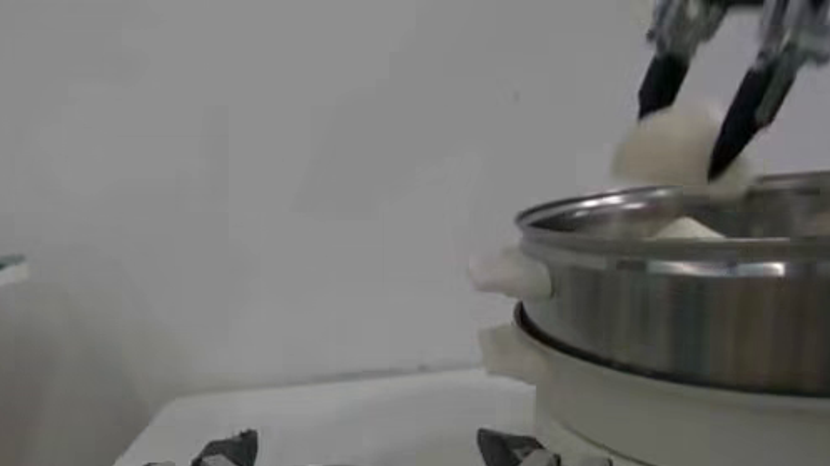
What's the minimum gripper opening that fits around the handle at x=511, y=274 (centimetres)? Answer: 5.1 cm.
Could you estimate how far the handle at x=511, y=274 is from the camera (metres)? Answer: 0.347 m.
